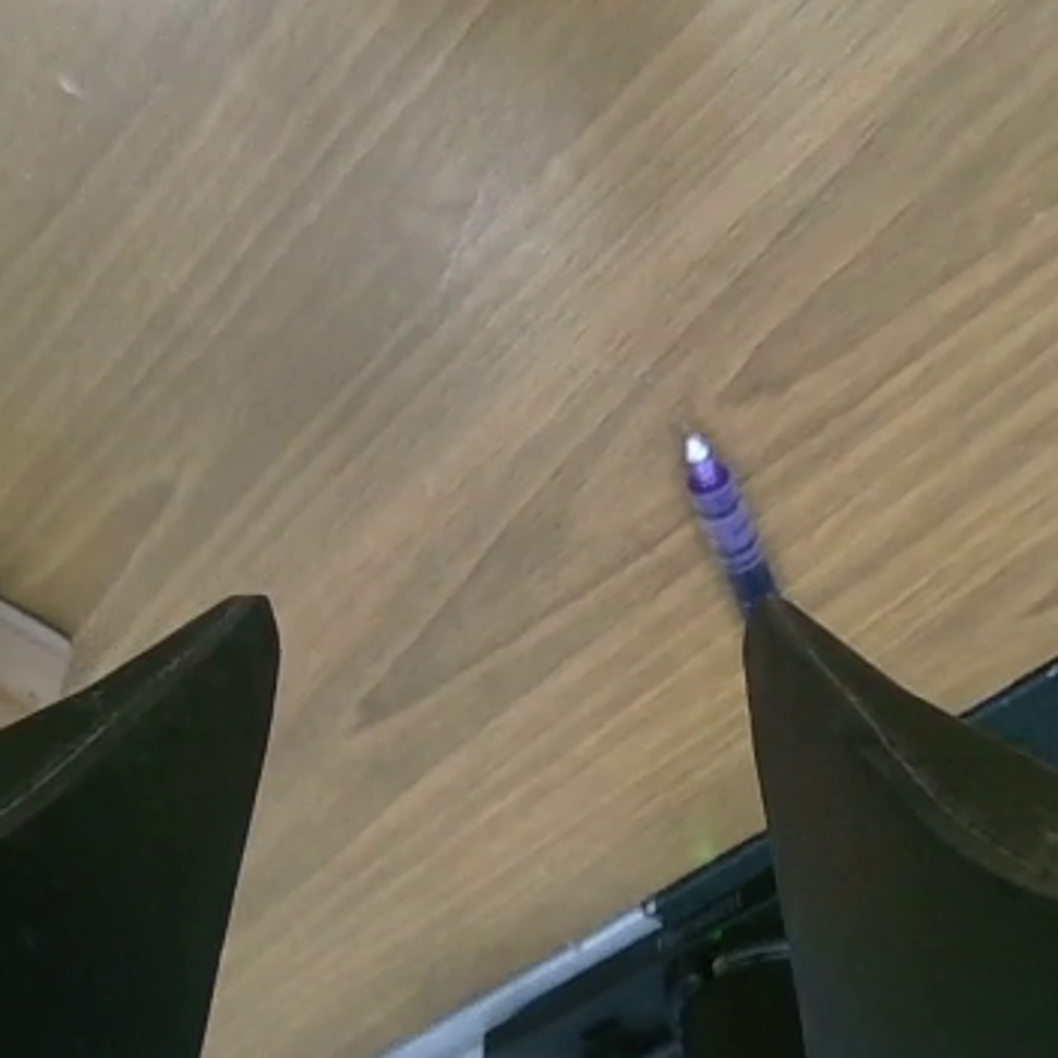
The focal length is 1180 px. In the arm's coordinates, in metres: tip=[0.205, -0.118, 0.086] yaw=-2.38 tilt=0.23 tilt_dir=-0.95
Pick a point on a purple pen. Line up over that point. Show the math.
Purple pen: at (725, 524)
Where the gripper would land: (508, 320)
Error right in the image ≈ 0.041 m
Error up in the image ≈ -0.043 m
Image right, in the arm's axes = (cos(yaw), sin(yaw)) = (cos(-2.38), sin(-2.38)) = (-0.724, -0.690)
Image up, in the arm's axes = (-sin(yaw), cos(yaw)) = (0.690, -0.724)
Move = error right × image right + error up × image up = 0.041 × (-0.724, -0.690) + (-0.043) × (0.690, -0.724) = (-0.059, 0.003) m
Target = tip + move = (0.205, -0.118) + (-0.059, 0.003) = (0.146, -0.115) m
Length of the move = √((-0.059)² + 0.003²) = 0.059 m
Lined up before moving (within 0.02 m)? 0.059 ≥ 0.02, so no
